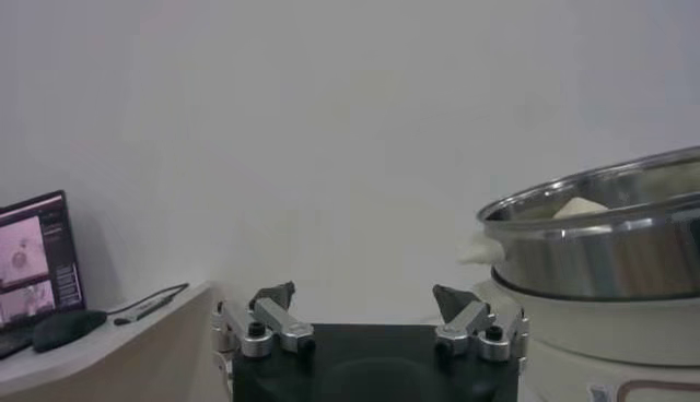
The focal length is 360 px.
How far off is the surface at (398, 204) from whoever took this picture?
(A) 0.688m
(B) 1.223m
(A) 0.688m
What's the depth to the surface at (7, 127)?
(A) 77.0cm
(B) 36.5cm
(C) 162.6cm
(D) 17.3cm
(A) 77.0cm
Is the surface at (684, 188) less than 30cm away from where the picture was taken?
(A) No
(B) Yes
(A) No
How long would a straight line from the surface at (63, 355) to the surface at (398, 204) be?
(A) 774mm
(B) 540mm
(B) 540mm
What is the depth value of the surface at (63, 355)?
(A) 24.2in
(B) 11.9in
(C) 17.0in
(C) 17.0in
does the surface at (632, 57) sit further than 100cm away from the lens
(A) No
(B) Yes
(A) No
